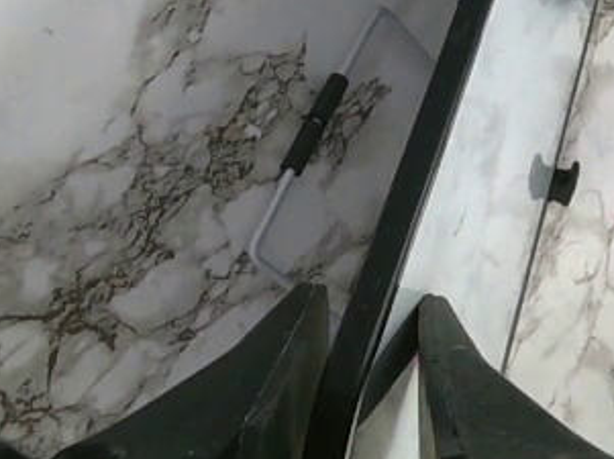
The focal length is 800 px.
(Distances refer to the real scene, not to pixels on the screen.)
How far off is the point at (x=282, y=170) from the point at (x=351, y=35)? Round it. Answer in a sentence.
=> distance from the point at (x=351, y=35) to the point at (x=282, y=170) is roughly 8 centimetres
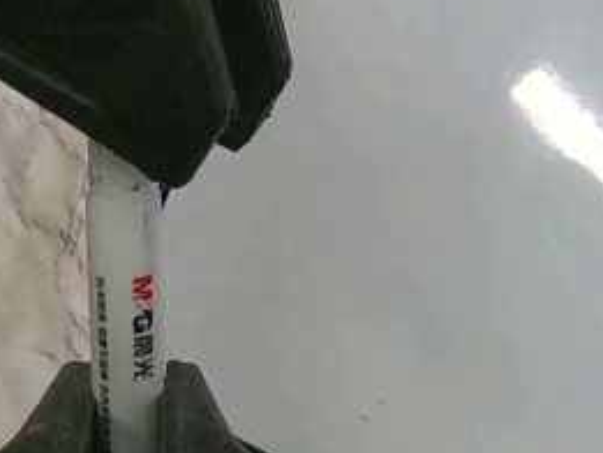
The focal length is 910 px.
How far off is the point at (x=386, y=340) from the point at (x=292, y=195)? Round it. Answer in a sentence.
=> distance from the point at (x=292, y=195) to the point at (x=386, y=340) is roughly 7 centimetres
